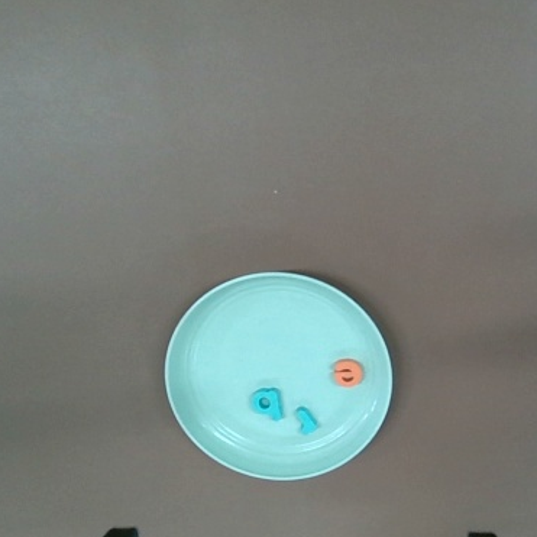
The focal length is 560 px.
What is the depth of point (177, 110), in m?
0.435
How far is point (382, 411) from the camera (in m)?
0.497
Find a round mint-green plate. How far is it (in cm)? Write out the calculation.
Location: (262, 339)
Opposite edges: (165, 376), (391, 376)
Size in the image = 391 − 165 = 226 px
True size ≈ 19.7 cm
Distance from the camera = focal length × true size ÷ size in the image = 560 × 19.7 ÷ 226 = 48.8 cm
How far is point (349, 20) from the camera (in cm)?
41.2
